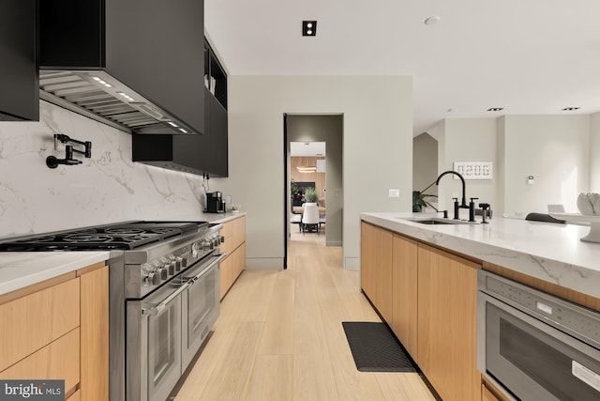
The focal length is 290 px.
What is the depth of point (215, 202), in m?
3.783
